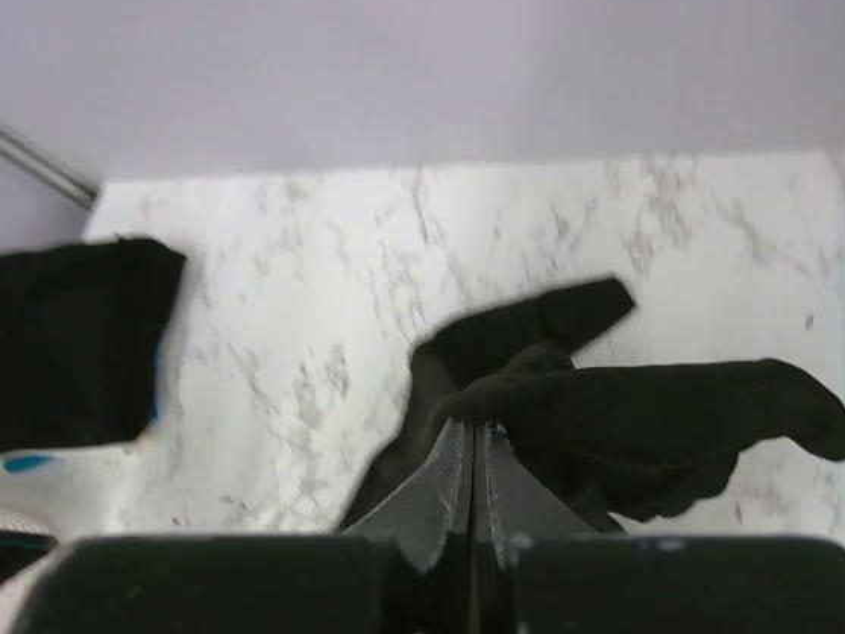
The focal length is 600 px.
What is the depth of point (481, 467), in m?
0.106
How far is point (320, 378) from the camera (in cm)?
61.6
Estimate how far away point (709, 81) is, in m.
0.498
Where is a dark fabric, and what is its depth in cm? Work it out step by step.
Pixel: (85, 308)
Edges: (92, 244), (92, 445)
Span in pixels = 445 - 244 = 201 px
Real span ≈ 21.5 cm
Distance = focal length * real span / span in pixels = 600 * 21.5 / 201 = 64.2 cm
